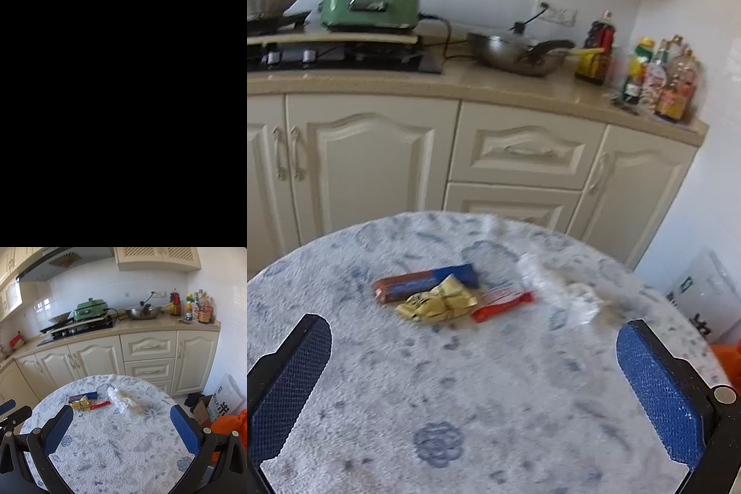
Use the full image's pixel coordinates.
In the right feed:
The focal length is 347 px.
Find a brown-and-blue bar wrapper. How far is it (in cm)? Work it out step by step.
Pixel: (423, 282)
Edge pixels: (374, 291), (478, 275)
Size in the image = √((478 - 374)² + (291 - 275)²) = 105 px
Physical size ≈ 11.2 cm
Depth = focal length × physical size / size in the image = 347 × 11.2 / 105 = 37.0 cm
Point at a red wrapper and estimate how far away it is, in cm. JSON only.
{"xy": [504, 305], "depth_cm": 35.0}
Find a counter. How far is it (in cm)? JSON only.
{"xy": [372, 84], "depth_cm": 71.0}
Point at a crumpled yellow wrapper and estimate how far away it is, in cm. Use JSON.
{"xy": [438, 304], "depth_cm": 32.3}
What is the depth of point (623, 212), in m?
1.135
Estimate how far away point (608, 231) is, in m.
1.175
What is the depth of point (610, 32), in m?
1.040
